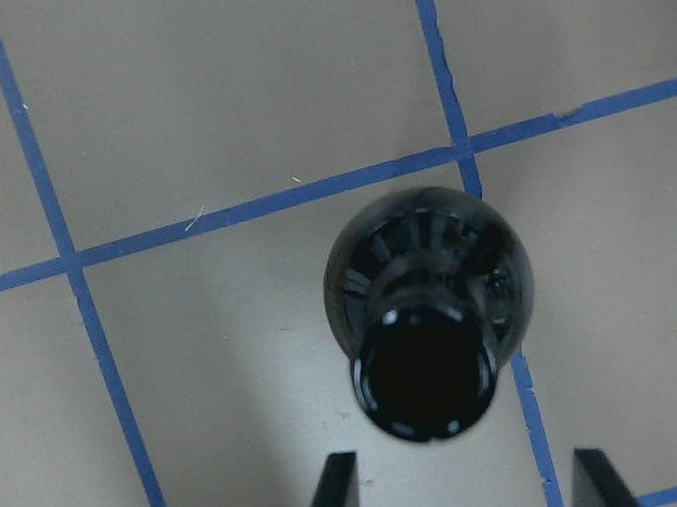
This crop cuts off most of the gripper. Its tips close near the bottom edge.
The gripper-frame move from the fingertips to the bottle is 0.9 centimeters to the left, 5.2 centimeters up and 0.6 centimeters forward.
